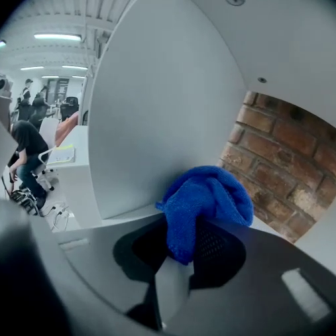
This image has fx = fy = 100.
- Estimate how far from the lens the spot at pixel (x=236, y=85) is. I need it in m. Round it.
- 0.11 m
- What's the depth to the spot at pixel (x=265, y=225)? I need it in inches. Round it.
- 5 in
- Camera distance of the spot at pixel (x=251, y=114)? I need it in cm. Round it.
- 19 cm
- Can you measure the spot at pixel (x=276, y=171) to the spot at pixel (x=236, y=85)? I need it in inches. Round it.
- 9 in
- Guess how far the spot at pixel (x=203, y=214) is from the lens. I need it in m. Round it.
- 0.08 m
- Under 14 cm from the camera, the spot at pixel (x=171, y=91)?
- yes
